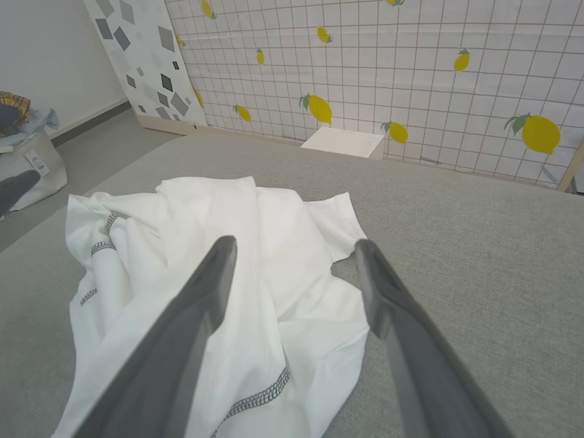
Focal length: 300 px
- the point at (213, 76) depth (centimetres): 114
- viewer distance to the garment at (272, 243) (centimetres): 27
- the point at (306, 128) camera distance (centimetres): 107
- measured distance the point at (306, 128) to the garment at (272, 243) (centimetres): 87
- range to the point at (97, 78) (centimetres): 174
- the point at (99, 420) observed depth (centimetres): 5
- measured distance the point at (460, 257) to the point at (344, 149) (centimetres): 66
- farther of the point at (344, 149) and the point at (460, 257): point at (344, 149)
